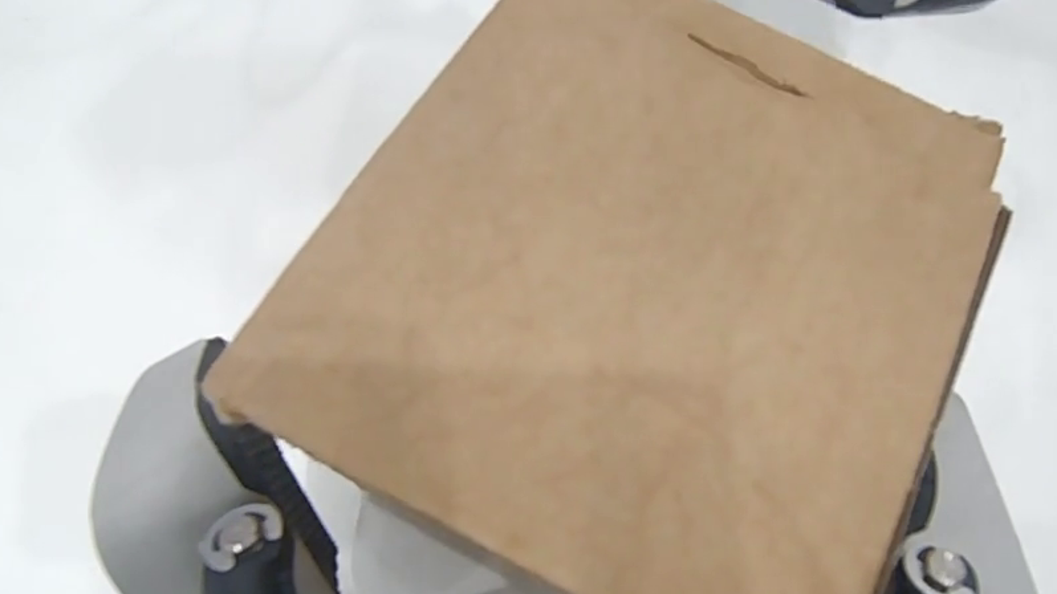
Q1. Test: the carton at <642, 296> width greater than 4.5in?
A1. no

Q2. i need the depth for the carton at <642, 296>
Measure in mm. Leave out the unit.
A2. 83

